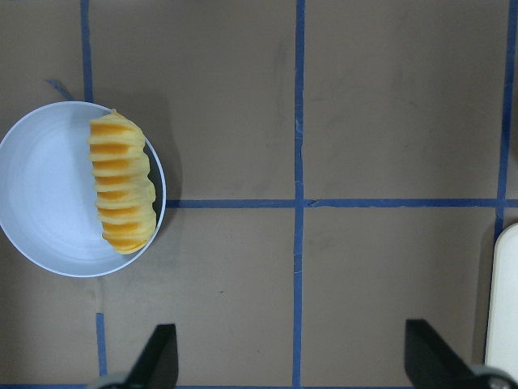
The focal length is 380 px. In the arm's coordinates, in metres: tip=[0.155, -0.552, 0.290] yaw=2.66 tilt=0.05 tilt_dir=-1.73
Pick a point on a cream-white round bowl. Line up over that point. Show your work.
Cream-white round bowl: at (49, 220)
Spot straight below the gripper: (275, 227)
Error right in the image: about -0.271 m
Error up in the image: about 0.014 m
Image right, in the arm's axes = (cos(yaw), sin(yaw)) = (cos(2.66), sin(2.66)) = (-0.886, 0.463)
Image up, in the arm's axes = (-sin(yaw), cos(yaw)) = (-0.463, -0.886)
Move = error right * image right + error up * image up = -0.271 * (-0.886, 0.463) + 0.014 * (-0.463, -0.886) = (0.234, -0.138) m
Target = tip + move = (0.155, -0.552) + (0.234, -0.138) = (0.389, -0.690) m
Distance to move = sqrt(0.234^2 + (-0.138)^2) = 0.272 m
Lined up before moving (within 0.02 m)? 0.272 >= 0.02, so no
